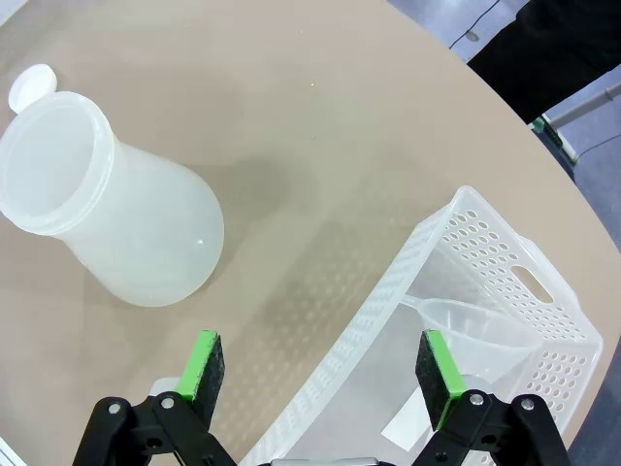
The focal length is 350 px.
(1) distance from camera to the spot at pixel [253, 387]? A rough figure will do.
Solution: 25 cm.
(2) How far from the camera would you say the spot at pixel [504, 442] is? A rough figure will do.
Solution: 8 cm.
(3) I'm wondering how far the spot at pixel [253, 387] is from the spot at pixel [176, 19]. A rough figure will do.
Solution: 33 cm.
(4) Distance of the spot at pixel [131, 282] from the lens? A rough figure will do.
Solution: 18 cm.
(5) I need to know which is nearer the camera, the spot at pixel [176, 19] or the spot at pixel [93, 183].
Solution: The spot at pixel [93, 183].
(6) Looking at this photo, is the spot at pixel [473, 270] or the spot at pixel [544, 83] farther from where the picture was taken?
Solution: The spot at pixel [544, 83].
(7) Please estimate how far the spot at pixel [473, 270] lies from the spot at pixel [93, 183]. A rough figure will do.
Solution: 29 cm.
